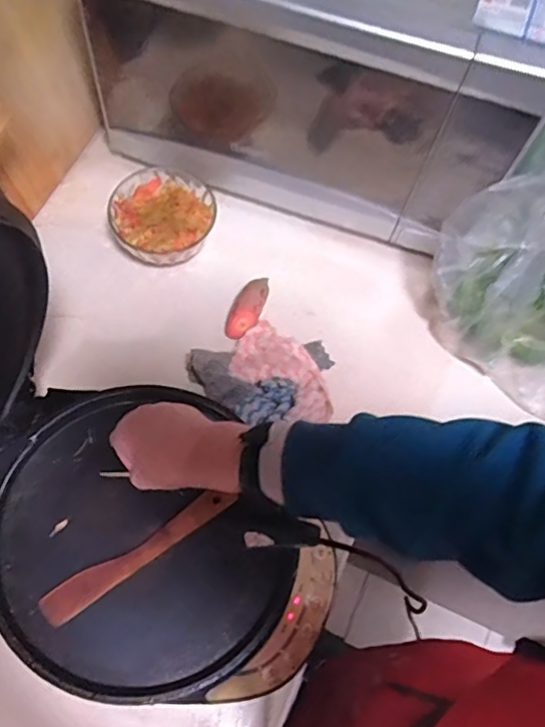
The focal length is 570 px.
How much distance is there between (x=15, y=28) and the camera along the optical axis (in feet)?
2.031

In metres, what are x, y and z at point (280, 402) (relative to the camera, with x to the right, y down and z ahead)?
(0.007, 0.044, 0.609)

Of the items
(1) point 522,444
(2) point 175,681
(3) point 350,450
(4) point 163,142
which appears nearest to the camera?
(1) point 522,444

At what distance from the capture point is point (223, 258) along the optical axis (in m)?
0.709

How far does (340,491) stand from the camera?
37.8 centimetres

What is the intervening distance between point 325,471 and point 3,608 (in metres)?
0.311

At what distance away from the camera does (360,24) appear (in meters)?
0.517

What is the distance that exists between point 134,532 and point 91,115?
544 mm

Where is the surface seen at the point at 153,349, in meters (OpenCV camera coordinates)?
(-0.142, -0.015, 0.670)

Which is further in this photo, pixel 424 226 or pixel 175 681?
pixel 424 226

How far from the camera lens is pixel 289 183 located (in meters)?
0.701

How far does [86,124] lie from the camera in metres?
0.752

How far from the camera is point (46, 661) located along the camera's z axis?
1.454ft

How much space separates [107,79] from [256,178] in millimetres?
295

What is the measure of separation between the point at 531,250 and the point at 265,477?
37.1 centimetres

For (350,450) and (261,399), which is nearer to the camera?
(350,450)

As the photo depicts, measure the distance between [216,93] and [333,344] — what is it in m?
0.351

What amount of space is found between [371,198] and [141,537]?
0.451 meters

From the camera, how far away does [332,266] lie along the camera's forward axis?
2.418 feet

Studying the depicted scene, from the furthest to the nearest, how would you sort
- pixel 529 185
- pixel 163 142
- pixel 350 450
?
pixel 163 142 > pixel 529 185 > pixel 350 450

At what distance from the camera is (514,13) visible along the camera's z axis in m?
0.525

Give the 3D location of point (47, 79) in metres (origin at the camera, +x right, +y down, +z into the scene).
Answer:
(-0.261, -0.324, 0.675)

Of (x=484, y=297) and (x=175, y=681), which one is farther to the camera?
(x=484, y=297)
